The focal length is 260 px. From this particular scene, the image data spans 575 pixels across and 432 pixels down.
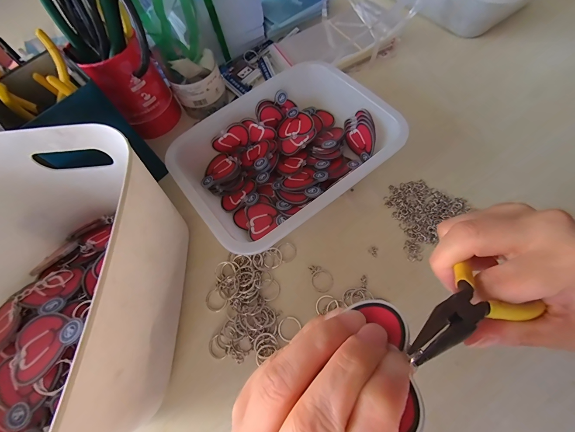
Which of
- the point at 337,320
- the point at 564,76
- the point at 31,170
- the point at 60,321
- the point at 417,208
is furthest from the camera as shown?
the point at 564,76

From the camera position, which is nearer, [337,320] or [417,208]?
[337,320]

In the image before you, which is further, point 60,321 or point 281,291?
point 281,291

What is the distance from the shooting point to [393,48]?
0.441m

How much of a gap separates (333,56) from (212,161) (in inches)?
11.55

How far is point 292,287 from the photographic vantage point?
0.300m

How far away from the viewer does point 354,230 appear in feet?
1.040

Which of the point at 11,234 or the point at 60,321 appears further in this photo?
the point at 11,234

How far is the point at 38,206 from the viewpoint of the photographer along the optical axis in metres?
0.283

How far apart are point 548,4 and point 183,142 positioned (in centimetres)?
60.9

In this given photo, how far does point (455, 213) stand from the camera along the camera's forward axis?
0.313 meters

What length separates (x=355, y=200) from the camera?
0.330 m

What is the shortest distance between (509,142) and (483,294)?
45.9 cm

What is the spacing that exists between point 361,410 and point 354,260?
0.224 meters

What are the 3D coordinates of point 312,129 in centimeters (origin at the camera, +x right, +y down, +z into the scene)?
(3.3, -11.4, 34.7)

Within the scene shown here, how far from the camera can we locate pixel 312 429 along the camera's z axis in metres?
0.085

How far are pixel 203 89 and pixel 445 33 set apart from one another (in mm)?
414

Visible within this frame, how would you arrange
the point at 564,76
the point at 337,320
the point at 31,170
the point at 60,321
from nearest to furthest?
the point at 337,320
the point at 60,321
the point at 31,170
the point at 564,76

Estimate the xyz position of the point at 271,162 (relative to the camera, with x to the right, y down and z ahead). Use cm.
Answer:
(-2.0, -7.1, 34.6)

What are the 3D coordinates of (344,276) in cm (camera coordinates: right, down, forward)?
(6.4, 6.9, 29.9)

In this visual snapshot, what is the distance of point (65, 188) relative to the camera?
0.279 m

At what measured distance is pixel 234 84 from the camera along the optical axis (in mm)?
430

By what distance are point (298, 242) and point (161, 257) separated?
0.493ft
